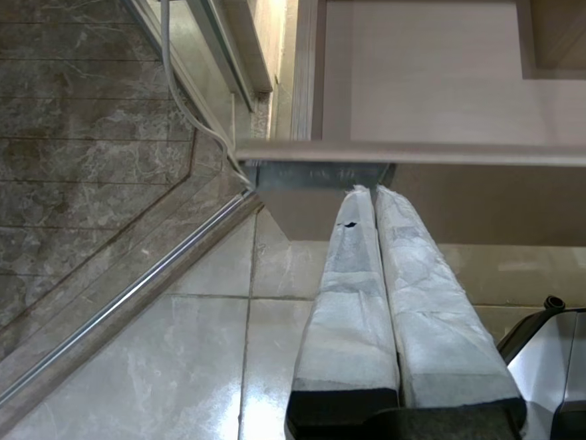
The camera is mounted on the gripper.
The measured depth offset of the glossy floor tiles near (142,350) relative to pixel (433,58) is 13.5 centimeters.
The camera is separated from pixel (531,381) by 26.0 centimeters.
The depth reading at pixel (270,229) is 46.6 centimeters.
